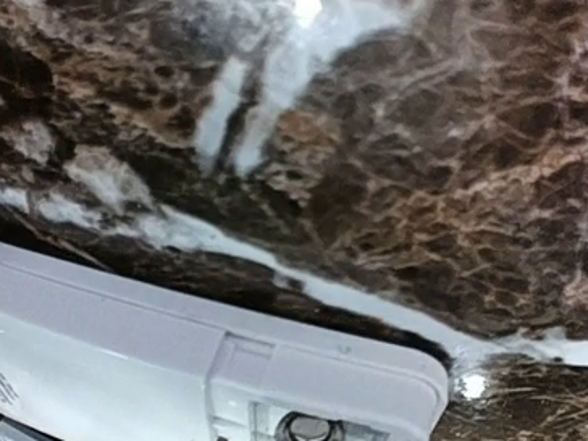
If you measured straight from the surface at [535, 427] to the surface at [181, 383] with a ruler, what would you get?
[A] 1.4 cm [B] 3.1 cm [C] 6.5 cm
[C]

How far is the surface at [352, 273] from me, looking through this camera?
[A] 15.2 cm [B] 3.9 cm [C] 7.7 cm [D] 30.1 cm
[C]

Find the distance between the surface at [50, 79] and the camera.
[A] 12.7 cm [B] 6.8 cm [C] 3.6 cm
[B]

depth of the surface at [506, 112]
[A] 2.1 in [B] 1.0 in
[A]

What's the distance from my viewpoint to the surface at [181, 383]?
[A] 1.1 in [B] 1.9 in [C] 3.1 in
[C]

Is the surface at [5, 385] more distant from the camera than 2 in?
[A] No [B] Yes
[B]

